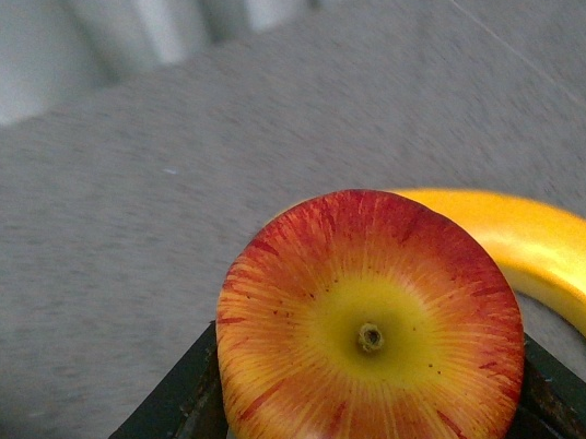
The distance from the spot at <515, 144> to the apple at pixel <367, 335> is 21.6 centimetres.
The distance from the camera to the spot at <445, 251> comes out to 8.0 centimetres.
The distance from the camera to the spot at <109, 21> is 31.3 centimetres.
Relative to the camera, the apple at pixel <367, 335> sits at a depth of 7.7 centimetres.
